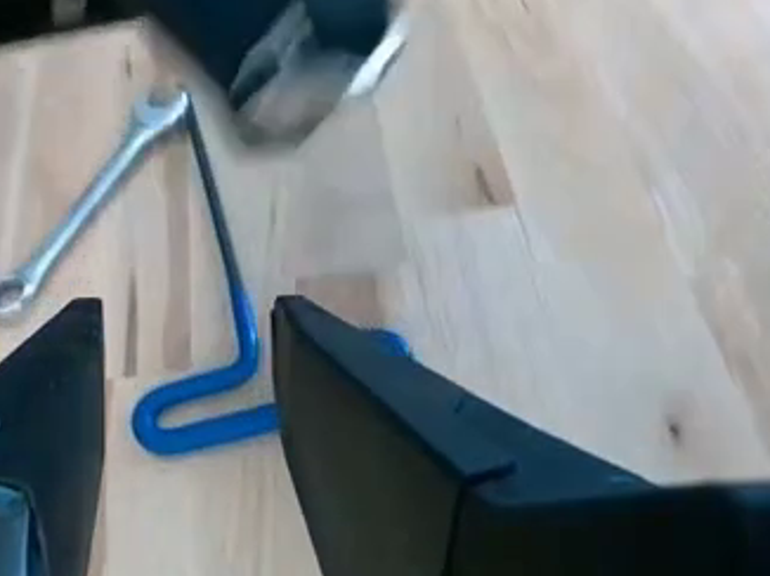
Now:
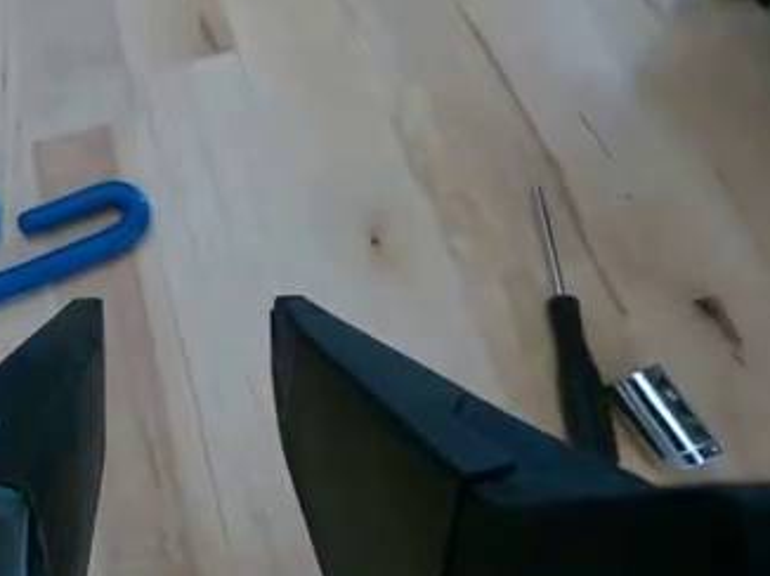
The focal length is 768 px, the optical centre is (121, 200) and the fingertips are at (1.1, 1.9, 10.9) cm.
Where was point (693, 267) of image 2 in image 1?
out of view
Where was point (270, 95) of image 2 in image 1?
[552, 254]
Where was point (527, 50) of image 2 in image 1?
out of view
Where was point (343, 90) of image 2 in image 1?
[637, 256]
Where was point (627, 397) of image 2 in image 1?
out of view
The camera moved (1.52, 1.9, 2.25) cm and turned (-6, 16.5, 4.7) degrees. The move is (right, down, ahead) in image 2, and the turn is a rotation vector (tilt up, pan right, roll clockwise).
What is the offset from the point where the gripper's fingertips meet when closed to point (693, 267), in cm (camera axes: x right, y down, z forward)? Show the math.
Match in image 1: out of view, so can't triangulate
Depth by eye ≈ 24.3 cm
Right of the camera ≈ 18.3 cm
Down from the camera ≈ 2.1 cm
From the fingertips = (right, down, depth) − fingertips = (18.3, 2.1, 24.3) − (1.1, 1.9, 10.9) = (17.2, 0.2, 13.4) cm
If I closed now, would that point be between the fingertips? no
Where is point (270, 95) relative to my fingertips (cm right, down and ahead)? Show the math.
Match in image 1: (552, 254)
Lens distortion: small
Corrected for the turn = (552, 254) rotated by (6, -16.5, -4.7) degrees = (295, 148)
Parallax in y = 148 − 95 = 53 px
Pixels from centre = 148 − 200 = -52 px
Depth = (focal length × move down − pixels from centre × move ahead) / parallax = (768 × 1.9 − (-52) × 2.25) / 53 = (1459.2 − (-117)) / 53 = 1576.2 / 53 = 29.7 cm
Right of the camera = (x − centre x) × depth / focal length = (270 − 121) × 29.7 / 768 = 5.8 cm
Down from the camera = (y − centre y) × depth / focal length = (95 − 200) × 29.7 / 768 = -4.1 cm
From the fingertips = (right, down, depth) − fingertips = (5.8, -4.1, 29.7) − (1.1, 1.9, 10.9) = (4.7, -6.0, 18.8) cm
If I closed now, would that point be between the fingertips? no
